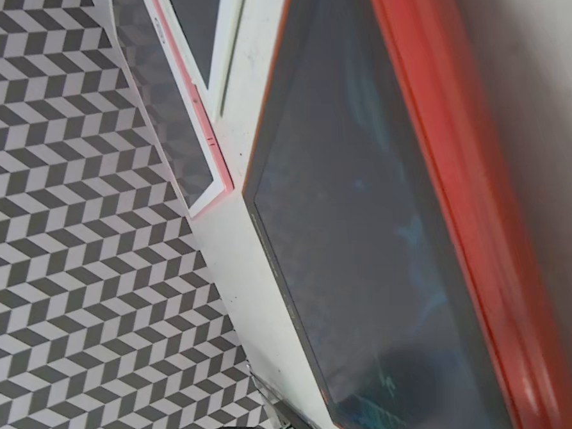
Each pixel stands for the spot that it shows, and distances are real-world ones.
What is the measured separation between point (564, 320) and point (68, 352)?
71.9 cm

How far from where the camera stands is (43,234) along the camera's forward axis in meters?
0.698

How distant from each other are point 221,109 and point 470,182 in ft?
0.586

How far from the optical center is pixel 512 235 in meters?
0.061

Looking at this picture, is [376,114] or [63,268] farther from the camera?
[63,268]

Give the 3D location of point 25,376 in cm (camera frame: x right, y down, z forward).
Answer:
(-33.2, 20.8, 66.7)

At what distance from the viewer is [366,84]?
93 mm

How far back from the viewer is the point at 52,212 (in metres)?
0.706

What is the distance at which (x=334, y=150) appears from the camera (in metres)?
0.123

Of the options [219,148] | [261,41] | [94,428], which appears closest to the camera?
[261,41]

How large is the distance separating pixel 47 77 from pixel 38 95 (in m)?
0.026

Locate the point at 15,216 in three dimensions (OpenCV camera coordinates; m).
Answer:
(-0.335, 0.013, 0.693)

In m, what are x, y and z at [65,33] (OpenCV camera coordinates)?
(-0.278, -0.218, 0.739)

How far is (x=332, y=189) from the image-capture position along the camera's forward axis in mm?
133

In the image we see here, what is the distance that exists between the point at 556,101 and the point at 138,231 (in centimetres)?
71.6

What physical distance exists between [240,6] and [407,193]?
0.091m

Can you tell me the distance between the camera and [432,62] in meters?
0.066

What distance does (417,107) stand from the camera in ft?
0.234

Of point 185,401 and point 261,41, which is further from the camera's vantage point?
point 185,401

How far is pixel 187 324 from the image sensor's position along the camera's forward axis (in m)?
0.729

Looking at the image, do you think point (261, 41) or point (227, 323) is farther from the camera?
point (227, 323)

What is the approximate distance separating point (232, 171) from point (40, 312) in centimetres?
52.9

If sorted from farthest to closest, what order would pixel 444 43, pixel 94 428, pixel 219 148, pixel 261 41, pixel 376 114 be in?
pixel 94 428, pixel 219 148, pixel 261 41, pixel 376 114, pixel 444 43
